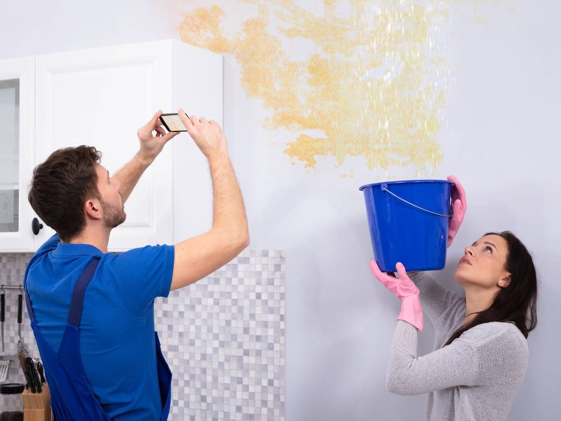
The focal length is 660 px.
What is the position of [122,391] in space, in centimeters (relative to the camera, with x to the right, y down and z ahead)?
(-39, 45, 164)

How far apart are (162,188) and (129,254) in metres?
0.59

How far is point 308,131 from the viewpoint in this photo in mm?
2293

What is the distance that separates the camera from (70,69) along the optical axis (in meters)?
2.29

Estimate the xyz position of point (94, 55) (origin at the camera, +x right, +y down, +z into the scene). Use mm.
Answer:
(-628, -523, 2238)

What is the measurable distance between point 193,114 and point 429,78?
0.79 m

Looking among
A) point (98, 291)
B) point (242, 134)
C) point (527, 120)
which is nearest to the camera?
point (98, 291)

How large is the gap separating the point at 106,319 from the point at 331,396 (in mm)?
975

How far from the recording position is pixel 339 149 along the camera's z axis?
2248mm

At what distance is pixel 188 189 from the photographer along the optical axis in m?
2.19

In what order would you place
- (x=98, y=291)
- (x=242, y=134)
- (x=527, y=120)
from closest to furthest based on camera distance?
1. (x=98, y=291)
2. (x=527, y=120)
3. (x=242, y=134)

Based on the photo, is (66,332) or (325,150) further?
(325,150)

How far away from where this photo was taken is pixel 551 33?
6.57ft

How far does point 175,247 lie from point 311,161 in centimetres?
84

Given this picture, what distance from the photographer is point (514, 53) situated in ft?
6.69

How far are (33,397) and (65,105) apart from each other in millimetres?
1070

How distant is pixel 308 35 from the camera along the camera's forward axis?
2313 mm

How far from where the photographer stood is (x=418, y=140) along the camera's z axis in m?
2.14

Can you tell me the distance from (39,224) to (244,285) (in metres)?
0.74

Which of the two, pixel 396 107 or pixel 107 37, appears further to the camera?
pixel 107 37

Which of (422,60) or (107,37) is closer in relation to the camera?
(422,60)

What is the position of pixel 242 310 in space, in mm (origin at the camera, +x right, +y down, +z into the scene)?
(-135, 356, 2357)

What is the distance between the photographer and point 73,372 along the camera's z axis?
1.61 m
